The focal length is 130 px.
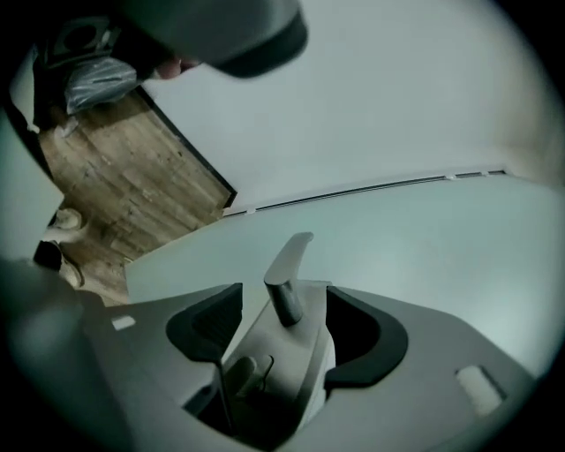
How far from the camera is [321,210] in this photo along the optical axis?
2.288ft

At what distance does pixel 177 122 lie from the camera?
2.219 ft

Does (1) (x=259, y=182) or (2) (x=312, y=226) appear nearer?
(2) (x=312, y=226)

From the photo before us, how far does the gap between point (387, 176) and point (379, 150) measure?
0.16m

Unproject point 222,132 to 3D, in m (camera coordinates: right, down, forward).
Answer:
(-0.412, -0.611, 0.745)

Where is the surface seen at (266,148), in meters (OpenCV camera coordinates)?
(-0.113, -0.488, 0.795)

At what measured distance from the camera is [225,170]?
1011 millimetres

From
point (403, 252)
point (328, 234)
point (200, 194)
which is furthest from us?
point (200, 194)

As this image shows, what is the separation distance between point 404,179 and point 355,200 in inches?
11.68

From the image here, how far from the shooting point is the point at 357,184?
0.66 metres

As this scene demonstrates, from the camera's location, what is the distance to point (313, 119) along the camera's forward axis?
1.934 ft

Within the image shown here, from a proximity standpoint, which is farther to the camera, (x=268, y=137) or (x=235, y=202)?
(x=235, y=202)

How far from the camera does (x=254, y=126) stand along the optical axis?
0.69 metres

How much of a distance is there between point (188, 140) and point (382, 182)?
4.403ft

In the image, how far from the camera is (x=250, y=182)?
41.87 inches

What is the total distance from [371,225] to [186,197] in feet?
3.81

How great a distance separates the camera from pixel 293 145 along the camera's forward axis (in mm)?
737

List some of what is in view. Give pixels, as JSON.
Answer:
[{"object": "lever handle", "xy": [287, 264]}]
